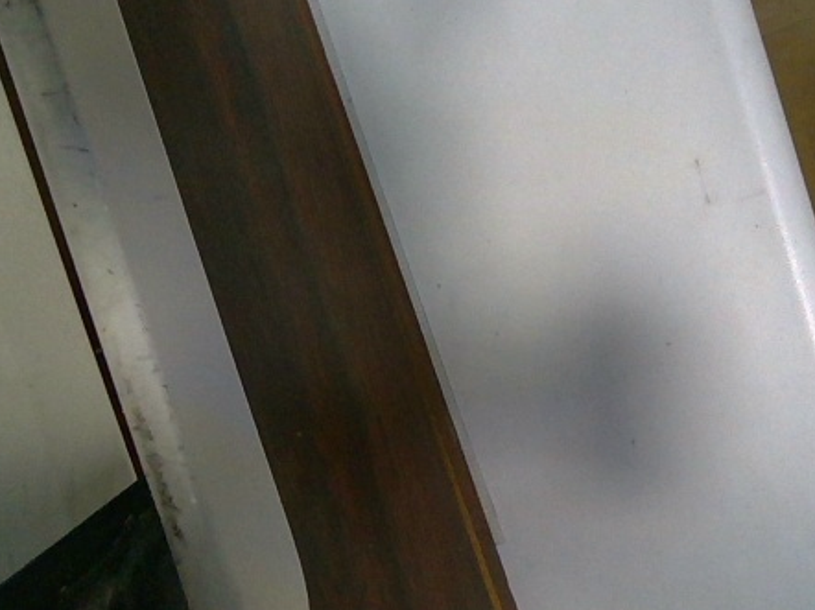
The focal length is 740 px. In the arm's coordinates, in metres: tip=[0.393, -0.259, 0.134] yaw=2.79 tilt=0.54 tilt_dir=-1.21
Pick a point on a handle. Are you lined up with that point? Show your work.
Handle: pixel (161, 341)
Spot straight below the gripper: (661, 323)
Error right in the image ≈ -0.036 m
Error up in the image ≈ 0.017 m (measured in the arm's xy plane; from this camera angle, the point appears below the landing spot)
Image right, in the arm's axes = (cos(yaw), sin(yaw)) = (cos(2.79), sin(2.79)) = (-0.939, 0.344)
Image up, in the arm's axes = (-sin(yaw), cos(yaw)) = (-0.344, -0.939)
Move = error right · image right + error up · image up = -0.036 · (-0.939, 0.344) + 0.017 · (-0.344, -0.939) = (0.028, -0.028) m
Goal = tip + move = (0.393, -0.259) + (0.028, -0.028) = (0.421, -0.287) m
Distance to move = √(0.028² + (-0.028)²) = 0.040 m
Lined up (within 0.02 m)? 0.040 ≥ 0.02, so no
